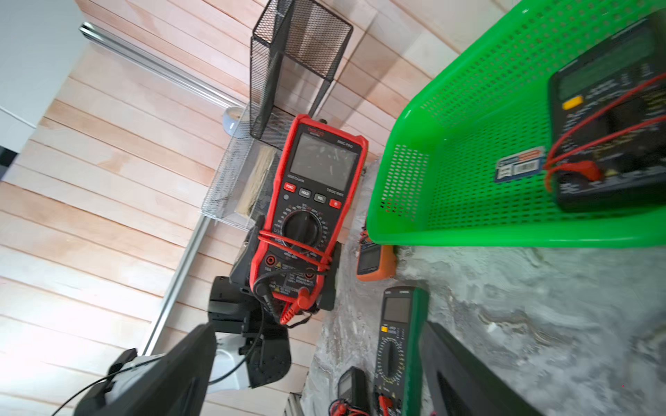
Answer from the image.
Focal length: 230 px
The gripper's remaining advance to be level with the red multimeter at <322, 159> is 14.6 centimetres.
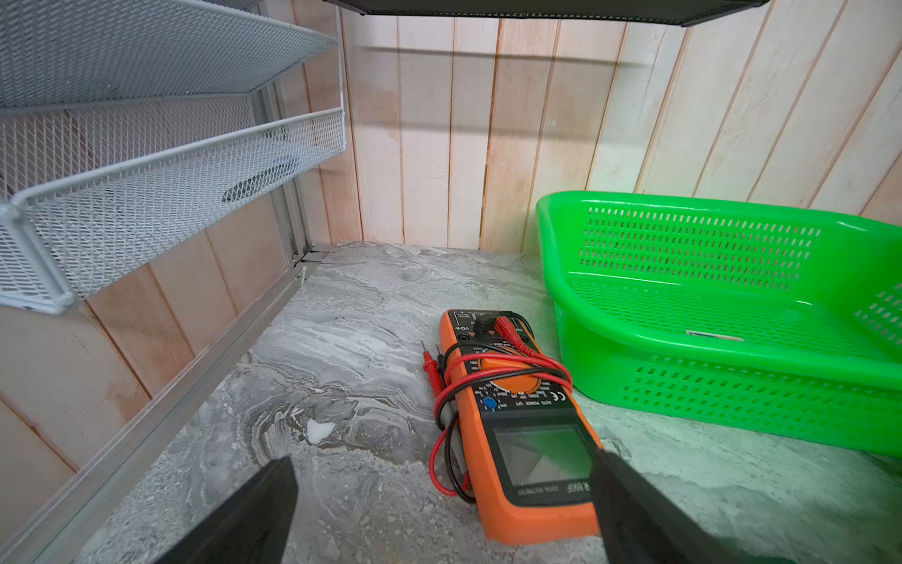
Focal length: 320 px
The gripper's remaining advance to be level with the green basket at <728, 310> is 24.5 centimetres.
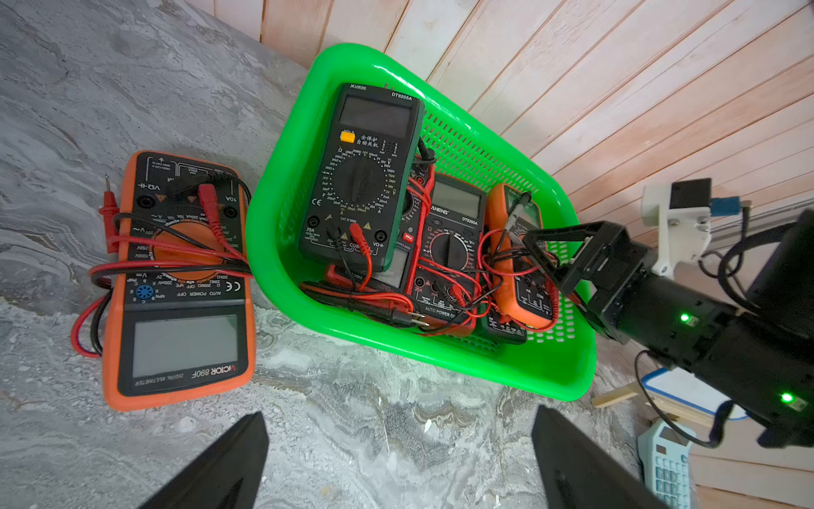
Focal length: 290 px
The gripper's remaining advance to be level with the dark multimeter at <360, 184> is 17.4 centimetres.
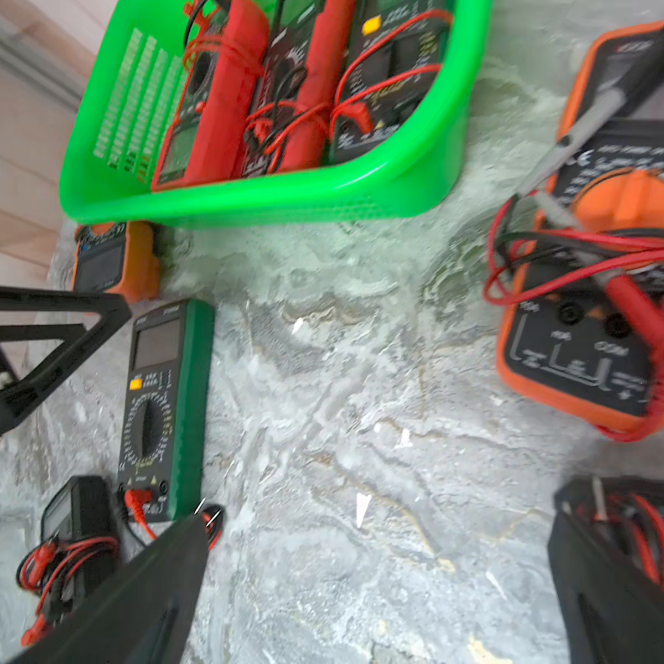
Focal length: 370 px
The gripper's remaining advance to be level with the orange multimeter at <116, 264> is 28.8 centimetres.
